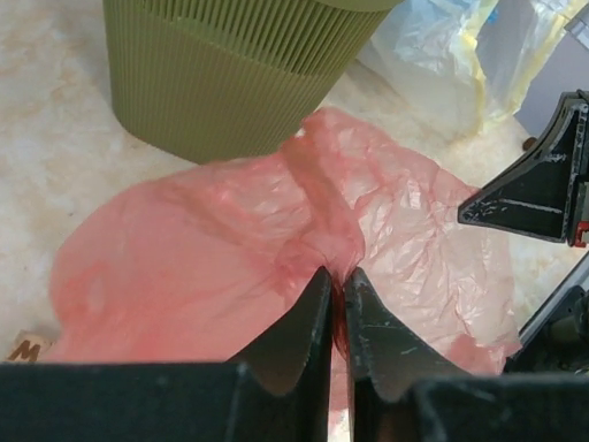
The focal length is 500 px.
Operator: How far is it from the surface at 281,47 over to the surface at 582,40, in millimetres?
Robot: 206 mm
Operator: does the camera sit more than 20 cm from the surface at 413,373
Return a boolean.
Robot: False
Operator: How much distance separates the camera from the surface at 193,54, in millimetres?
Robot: 394 mm
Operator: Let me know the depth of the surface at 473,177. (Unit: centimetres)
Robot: 70.1 cm
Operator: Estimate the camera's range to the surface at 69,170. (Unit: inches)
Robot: 20.5 in
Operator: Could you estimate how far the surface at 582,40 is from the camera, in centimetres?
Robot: 29.5 cm
